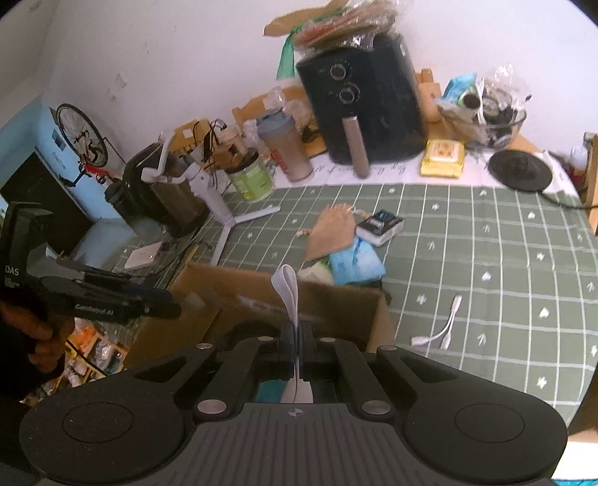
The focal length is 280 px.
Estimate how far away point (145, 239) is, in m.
0.833
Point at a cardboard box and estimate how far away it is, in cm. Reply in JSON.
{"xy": [216, 299], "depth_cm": 38.6}
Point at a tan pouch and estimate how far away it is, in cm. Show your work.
Location: (333, 233)
Edges: (309, 237), (355, 221)
Span in pixels = √((355 - 309)² + (237 - 221)²) = 49 px
Real span ≈ 8.9 cm
Depth = focal length × real span / span in pixels = 280 × 8.9 / 49 = 50.9 cm
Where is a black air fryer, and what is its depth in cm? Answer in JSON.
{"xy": [370, 86], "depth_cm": 47.0}
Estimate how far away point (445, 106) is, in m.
0.442
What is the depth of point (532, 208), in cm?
36.9
